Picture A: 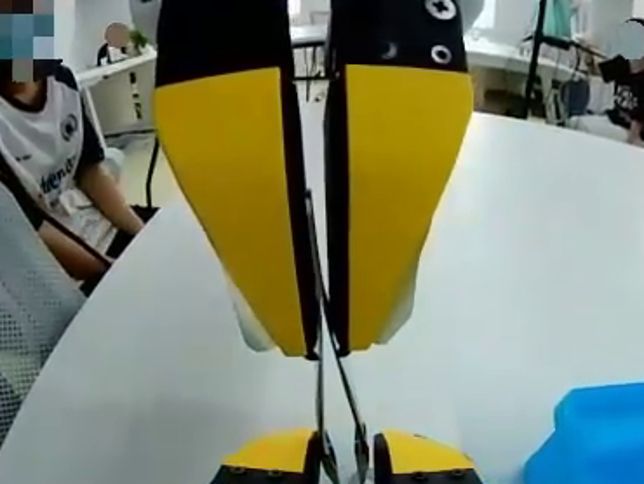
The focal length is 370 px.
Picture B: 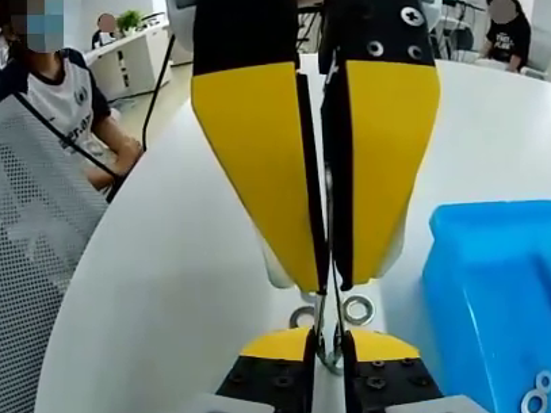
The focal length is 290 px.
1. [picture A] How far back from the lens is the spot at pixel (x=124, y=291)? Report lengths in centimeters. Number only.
22.9
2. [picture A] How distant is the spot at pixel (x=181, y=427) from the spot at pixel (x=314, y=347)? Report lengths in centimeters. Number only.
12.8
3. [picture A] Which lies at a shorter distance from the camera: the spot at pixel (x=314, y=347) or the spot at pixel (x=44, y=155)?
spot at pixel (x=314, y=347)
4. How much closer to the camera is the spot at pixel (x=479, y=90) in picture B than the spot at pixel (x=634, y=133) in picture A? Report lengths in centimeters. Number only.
97.3
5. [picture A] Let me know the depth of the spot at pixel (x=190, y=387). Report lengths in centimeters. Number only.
16.8
